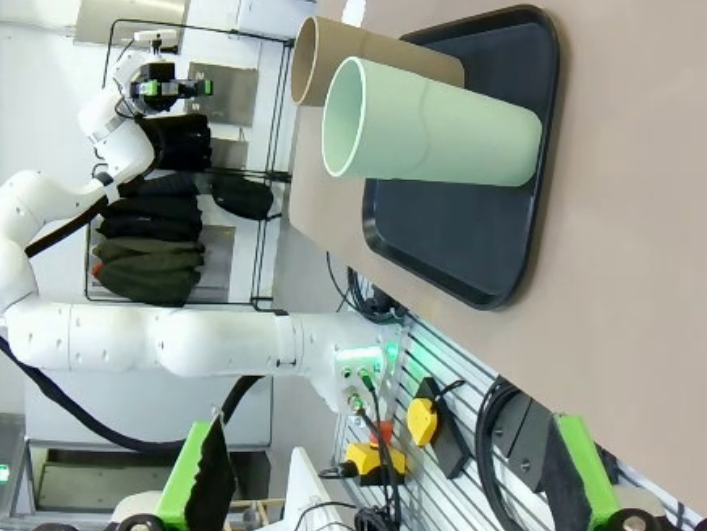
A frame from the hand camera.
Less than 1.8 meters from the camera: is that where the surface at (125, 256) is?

nope

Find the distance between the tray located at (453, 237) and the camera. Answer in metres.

0.57 meters

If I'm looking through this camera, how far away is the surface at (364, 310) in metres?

1.01 meters

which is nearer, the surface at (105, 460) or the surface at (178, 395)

the surface at (178, 395)

